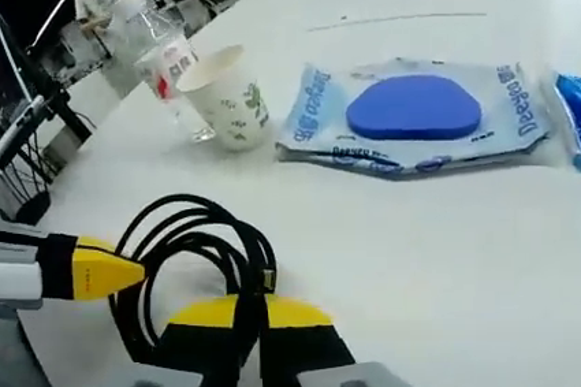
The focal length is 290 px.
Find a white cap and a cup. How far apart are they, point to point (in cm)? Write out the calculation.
White cap: at (133, 4), depth ≈ 22.6 cm
Cup: at (222, 89), depth ≈ 21.9 cm
Offset in the image plane ≈ 12.9 cm
Depth offset = 22.6 - 21.9 = 0.7 cm
Straight-line distance = sqrt(offset in the image plane^2 + depth offset^2) = sqrt(12.9^2 + 0.7^2) = 12.9 cm
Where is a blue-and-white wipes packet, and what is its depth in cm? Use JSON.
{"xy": [315, 134], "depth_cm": 22.8}
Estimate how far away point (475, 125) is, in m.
0.157
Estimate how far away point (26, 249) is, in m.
0.121
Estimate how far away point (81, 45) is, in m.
4.342
